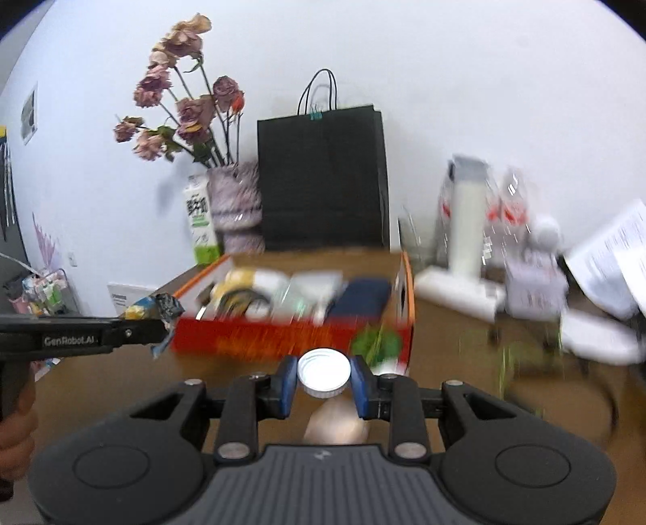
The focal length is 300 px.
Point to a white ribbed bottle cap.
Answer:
(324,372)

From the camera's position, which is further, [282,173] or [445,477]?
[282,173]

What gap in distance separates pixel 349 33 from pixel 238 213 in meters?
0.47

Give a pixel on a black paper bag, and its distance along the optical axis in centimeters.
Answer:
[323, 178], 53.5 centimeters

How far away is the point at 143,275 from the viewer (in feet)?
3.30

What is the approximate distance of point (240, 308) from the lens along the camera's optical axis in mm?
437

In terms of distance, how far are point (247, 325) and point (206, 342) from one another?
73 mm

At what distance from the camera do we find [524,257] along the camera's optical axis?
0.53 m

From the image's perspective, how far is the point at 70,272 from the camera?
126.5 cm

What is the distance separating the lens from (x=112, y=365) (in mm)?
367

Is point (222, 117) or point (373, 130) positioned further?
point (222, 117)

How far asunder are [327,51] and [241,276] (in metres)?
0.51

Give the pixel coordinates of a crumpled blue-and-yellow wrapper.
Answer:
[155,306]

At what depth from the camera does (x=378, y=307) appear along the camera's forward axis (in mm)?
408

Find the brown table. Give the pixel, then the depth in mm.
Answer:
[444,363], 330 mm

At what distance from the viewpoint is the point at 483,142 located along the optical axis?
485mm

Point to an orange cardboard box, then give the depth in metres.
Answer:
(282, 337), 0.327 metres

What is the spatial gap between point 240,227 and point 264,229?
0.192 ft

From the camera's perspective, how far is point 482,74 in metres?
0.42

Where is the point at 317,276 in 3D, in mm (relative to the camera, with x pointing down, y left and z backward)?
(-25, 8, -480)

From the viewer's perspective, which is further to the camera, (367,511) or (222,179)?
(222,179)

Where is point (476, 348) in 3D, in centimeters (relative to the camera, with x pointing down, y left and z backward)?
(7.2, -19.6, -34.5)
